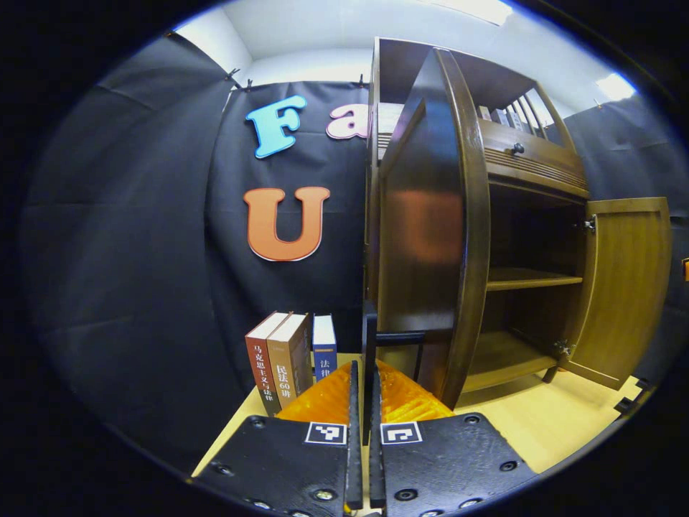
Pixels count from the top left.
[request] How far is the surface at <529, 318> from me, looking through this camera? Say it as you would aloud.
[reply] fifty-four centimetres
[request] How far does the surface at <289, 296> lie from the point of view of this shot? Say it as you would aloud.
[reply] eighty centimetres
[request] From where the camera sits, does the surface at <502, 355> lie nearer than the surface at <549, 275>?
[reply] no
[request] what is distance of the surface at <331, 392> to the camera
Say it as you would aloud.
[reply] nine centimetres
